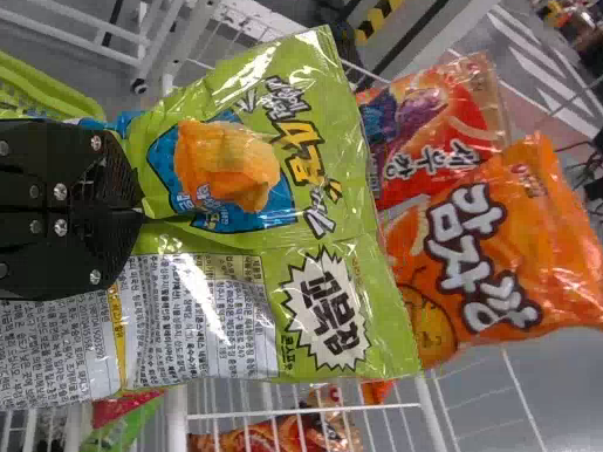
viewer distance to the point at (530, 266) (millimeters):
340
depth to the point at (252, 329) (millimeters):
186
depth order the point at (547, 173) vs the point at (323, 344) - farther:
point at (547, 173)
